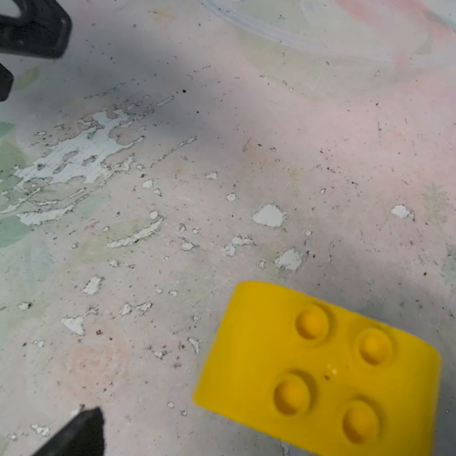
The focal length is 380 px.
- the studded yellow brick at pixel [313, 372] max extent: 5.7 centimeters
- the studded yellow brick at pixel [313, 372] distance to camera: 9.1 centimeters
